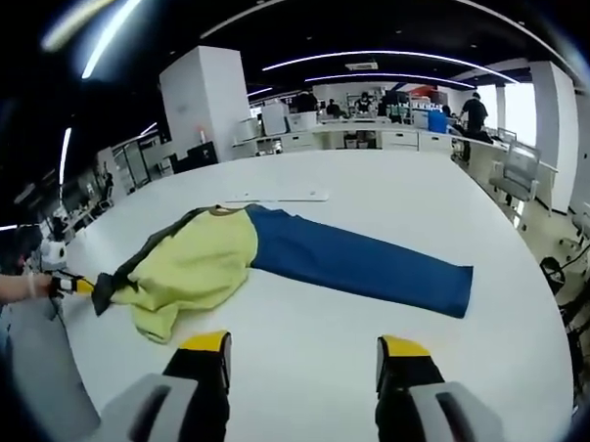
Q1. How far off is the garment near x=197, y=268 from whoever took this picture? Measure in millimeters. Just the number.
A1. 306

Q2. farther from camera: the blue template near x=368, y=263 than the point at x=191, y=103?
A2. Nope

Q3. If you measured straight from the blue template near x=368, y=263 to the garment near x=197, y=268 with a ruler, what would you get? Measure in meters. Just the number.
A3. 0.264

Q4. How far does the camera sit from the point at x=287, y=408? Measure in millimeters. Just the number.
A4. 120

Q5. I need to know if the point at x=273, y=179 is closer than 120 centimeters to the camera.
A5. Yep

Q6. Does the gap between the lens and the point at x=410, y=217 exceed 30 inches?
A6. Nope

